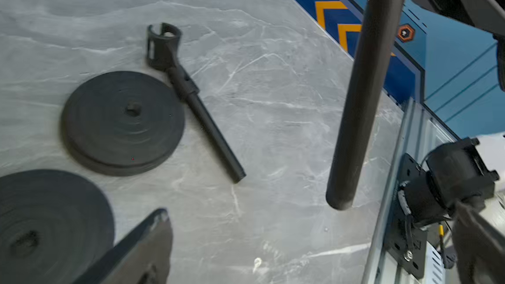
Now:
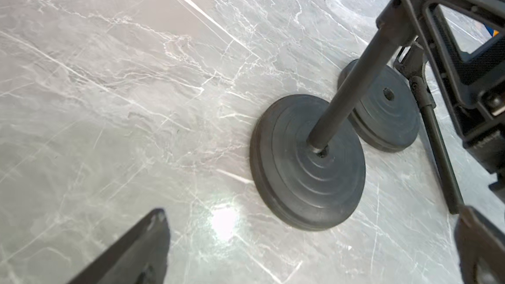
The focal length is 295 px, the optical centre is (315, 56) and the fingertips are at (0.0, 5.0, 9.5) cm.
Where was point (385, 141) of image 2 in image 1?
[138, 165]
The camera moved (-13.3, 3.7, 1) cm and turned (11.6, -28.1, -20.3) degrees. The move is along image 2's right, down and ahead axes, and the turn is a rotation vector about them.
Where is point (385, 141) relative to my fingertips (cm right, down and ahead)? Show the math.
Match in image 1: (138, 165)
Lens distortion: small
With the camera's turn undone = (138, 165) rotated by (-11.6, 28.1, 20.3) degrees = (260, 173)
Disparity in x = 260 - 385 = -125 px
Pixels from centre = 260 - 315 = -55 px
Depth = (focal length * move right - pixels from centre * move ahead) / disparity = (295 * (-13.3) - (-55) * 1) / (-125) = (-3923.5 - (-55)) / (-125) = -3868.5 / (-125) = 30.9 cm
Right of the camera ~ 7.4 cm
Down from the camera ~ 8.4 cm
Offset = (right, down, depth) - fingertips = (7.4, 8.4, 30.9) - (0.0, 5.0, 9.5) = (7.4, 3.4, 21.4) cm
Is that point where the fingertips would close? no
